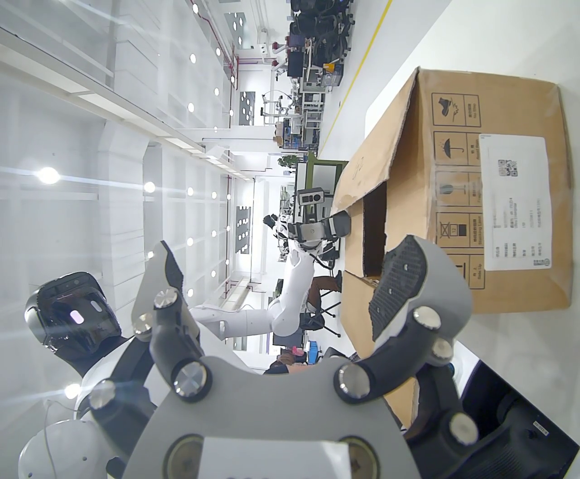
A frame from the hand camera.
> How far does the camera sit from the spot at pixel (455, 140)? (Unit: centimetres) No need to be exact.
roughly 20 centimetres
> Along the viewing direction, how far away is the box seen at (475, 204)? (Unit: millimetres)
roughly 196 millimetres
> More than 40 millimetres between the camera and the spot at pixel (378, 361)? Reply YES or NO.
YES
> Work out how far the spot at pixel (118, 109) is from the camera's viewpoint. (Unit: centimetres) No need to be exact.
roughly 360 centimetres
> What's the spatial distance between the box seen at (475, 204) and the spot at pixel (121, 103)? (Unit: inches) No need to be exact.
roughly 195 inches
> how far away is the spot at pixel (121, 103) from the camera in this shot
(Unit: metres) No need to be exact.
roughly 3.53 metres
